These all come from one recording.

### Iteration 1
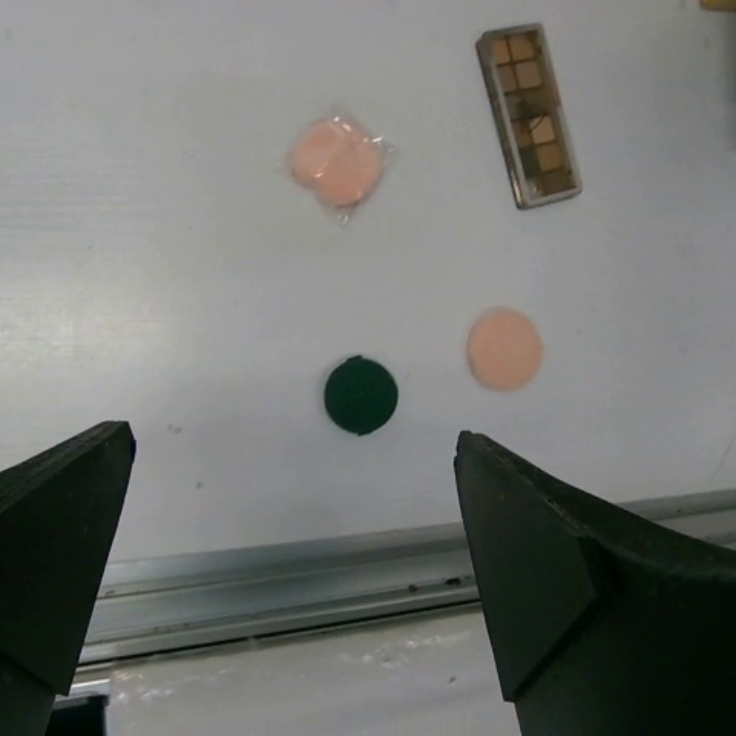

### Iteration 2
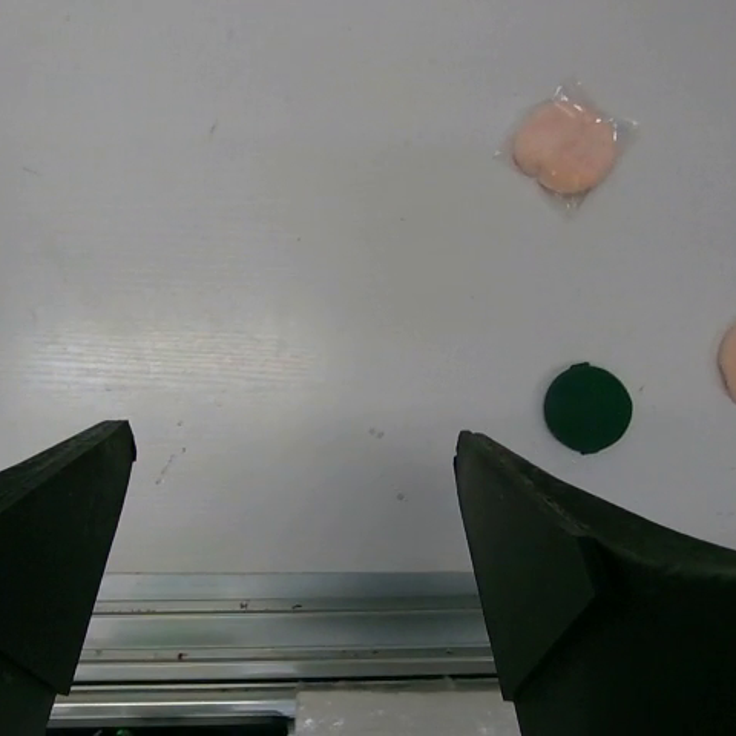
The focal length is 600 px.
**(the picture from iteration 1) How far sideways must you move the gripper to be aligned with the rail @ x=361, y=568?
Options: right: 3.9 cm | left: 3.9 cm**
right: 3.9 cm

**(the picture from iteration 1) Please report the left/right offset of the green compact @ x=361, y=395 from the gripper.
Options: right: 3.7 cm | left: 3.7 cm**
right: 3.7 cm

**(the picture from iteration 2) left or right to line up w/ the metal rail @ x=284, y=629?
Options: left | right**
left

